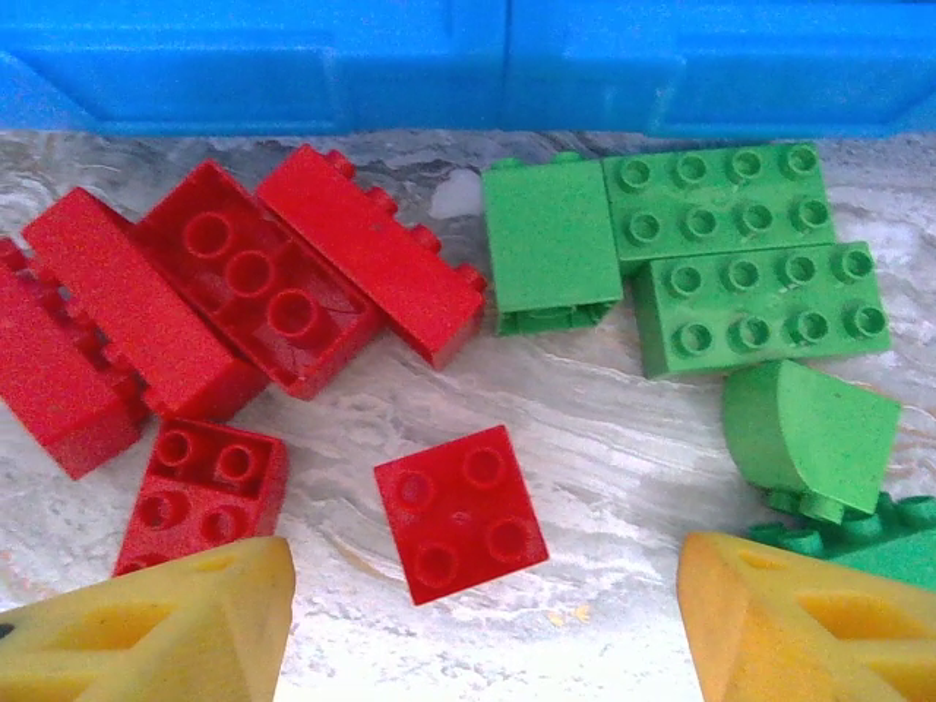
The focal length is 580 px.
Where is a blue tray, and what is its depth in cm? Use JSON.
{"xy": [108, 66], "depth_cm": 13.3}
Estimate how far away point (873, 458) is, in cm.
13.8
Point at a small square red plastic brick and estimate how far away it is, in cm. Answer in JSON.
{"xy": [457, 497], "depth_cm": 12.7}
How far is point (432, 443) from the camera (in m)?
0.167
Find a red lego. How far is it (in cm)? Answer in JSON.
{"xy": [212, 490], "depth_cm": 14.4}
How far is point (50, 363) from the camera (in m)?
0.138
